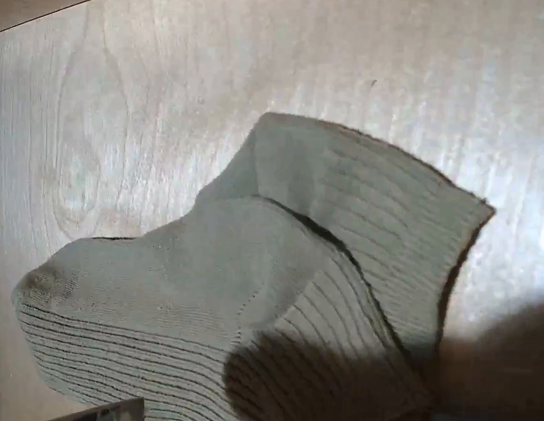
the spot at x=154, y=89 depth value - 18.1 centimetres.
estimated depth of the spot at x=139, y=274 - 17.3 centimetres.
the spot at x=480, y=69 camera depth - 10.0 centimetres.
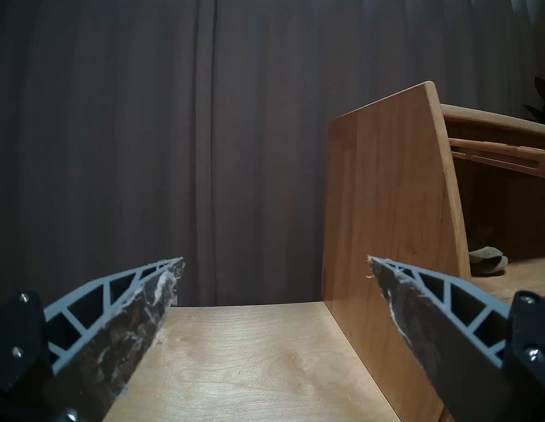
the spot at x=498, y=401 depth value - 4.6 centimetres.
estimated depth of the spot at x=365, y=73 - 106.8 centimetres.
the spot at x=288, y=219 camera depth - 109.6 centimetres.
